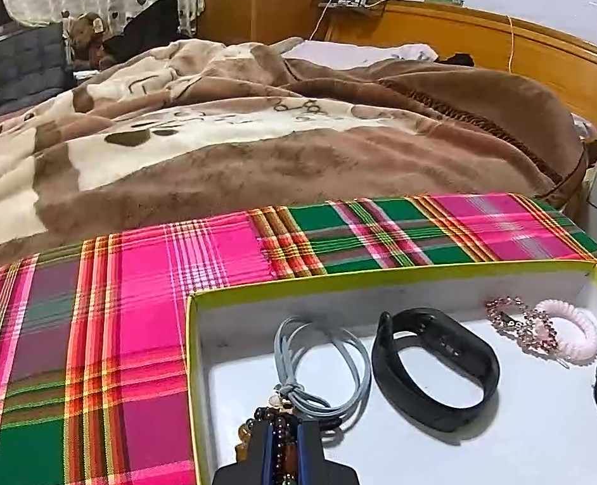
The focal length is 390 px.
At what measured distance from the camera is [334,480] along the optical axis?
78 millimetres

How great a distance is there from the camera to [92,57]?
1831 mm

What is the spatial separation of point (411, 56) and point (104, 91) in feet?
3.576

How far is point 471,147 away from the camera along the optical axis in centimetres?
71.9

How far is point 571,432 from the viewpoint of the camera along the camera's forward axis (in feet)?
0.477

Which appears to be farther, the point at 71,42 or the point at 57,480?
the point at 71,42

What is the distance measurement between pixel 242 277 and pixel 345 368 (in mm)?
89

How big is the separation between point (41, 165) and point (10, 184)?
66 mm

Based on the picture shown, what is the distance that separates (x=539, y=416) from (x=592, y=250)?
0.265m

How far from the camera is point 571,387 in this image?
170mm

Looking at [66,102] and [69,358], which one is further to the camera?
[66,102]

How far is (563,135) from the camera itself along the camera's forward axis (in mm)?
689

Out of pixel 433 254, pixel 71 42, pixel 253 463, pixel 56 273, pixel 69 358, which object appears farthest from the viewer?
pixel 71 42

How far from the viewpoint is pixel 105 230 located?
402 millimetres

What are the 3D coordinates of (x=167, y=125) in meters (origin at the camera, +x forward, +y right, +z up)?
(0.674, -0.235, 0.226)

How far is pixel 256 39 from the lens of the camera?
1723 mm

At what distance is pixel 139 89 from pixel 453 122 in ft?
2.694

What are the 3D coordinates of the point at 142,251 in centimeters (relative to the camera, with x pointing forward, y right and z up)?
(25.4, -10.7, -0.3)

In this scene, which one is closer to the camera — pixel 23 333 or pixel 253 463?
pixel 253 463

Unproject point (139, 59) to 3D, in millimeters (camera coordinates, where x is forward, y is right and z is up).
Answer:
(1142, -516, 648)

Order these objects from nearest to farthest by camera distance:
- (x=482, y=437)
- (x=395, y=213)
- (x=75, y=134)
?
(x=482, y=437) < (x=395, y=213) < (x=75, y=134)

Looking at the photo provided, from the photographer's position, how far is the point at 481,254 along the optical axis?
0.916ft

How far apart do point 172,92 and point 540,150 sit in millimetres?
845
